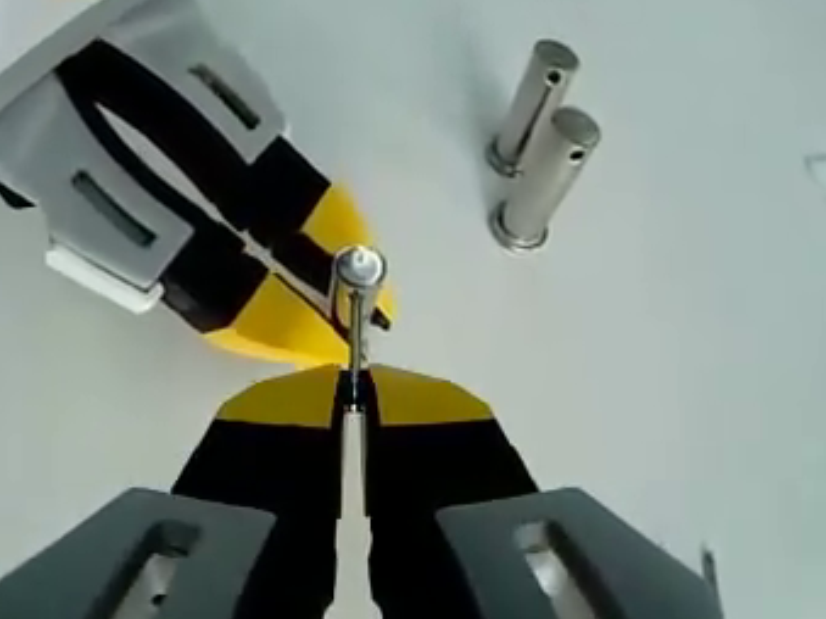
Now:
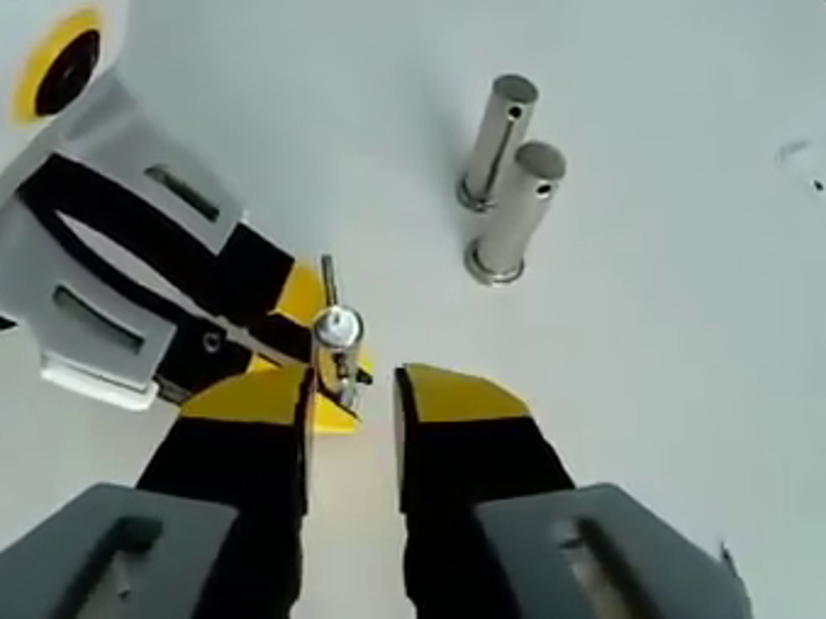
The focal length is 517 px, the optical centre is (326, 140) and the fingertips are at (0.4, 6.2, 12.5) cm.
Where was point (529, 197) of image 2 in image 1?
[561, 162]
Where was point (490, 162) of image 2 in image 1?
[525, 125]
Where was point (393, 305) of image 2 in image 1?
[417, 255]
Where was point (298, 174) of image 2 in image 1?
[335, 110]
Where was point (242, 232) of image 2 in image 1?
[280, 146]
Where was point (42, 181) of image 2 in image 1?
[82, 64]
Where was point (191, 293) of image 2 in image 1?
[215, 199]
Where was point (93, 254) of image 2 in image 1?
[122, 144]
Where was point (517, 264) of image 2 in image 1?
[541, 232]
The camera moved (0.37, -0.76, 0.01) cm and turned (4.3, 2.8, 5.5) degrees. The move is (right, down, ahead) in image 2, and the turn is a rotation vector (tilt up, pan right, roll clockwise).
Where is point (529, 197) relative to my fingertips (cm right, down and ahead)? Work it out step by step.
In image 1: (561, 162)
Lens distortion: too large to triangulate
Depth by eye ≈ 17.3 cm
Right of the camera ≈ 7.2 cm
Down from the camera ≈ 2.0 cm
From the fingertips = (right, down, depth) - fingertips = (7.2, 2.0, 17.3) - (0.4, 6.2, 12.5) = (6.8, -4.2, 4.8) cm
Between the fingers? no
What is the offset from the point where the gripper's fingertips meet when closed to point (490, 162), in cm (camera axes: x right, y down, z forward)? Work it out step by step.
In image 1: (525, 125)
Lens distortion: too large to triangulate
Depth by eye ≈ 22.0 cm
Right of the camera ≈ 7.3 cm
Down from the camera ≈ 0.9 cm
From the fingertips = (right, down, depth) - fingertips = (7.3, 0.9, 22.0) - (0.4, 6.2, 12.5) = (6.9, -5.3, 9.5) cm
Between the fingers? no
